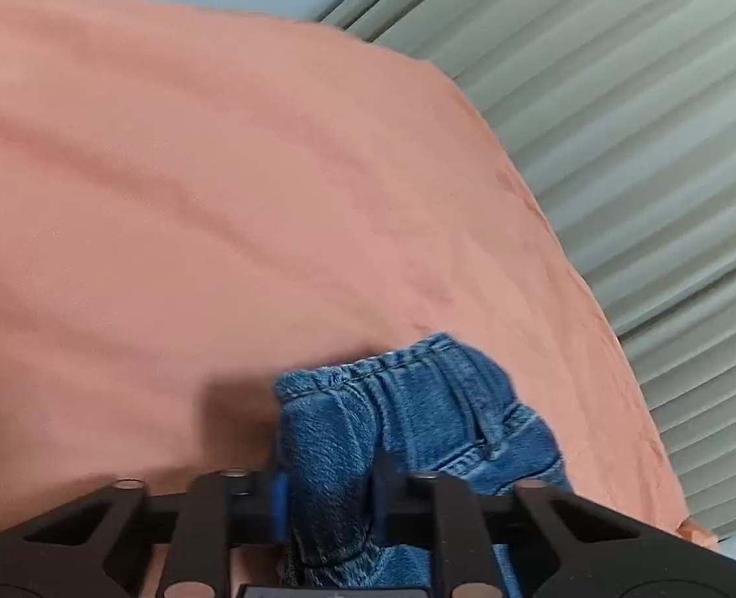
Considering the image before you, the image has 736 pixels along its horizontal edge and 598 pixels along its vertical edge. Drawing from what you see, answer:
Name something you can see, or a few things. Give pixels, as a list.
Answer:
- bed (135, 212)

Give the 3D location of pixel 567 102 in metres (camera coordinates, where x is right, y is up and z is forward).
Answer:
(0.574, 0.565, 1.265)

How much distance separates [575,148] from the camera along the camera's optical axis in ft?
4.276

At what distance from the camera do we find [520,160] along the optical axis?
1.365m

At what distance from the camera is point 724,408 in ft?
4.523

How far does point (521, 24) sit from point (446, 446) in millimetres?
1423

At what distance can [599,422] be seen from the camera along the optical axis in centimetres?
47.9

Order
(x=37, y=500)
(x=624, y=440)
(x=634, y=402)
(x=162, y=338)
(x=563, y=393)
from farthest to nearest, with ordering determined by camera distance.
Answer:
(x=634, y=402), (x=624, y=440), (x=563, y=393), (x=162, y=338), (x=37, y=500)

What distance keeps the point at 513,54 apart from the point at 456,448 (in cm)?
140.0

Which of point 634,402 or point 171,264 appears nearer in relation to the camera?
point 171,264

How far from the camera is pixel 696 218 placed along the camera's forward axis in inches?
48.47

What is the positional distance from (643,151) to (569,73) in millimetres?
304

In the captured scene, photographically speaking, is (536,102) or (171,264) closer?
(171,264)

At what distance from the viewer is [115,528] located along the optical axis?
71 mm

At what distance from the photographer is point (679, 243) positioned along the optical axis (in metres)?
1.277

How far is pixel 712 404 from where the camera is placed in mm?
1393

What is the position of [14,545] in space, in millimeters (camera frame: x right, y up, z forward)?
(-57, -39, 58)

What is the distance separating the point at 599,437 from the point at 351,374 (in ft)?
1.344
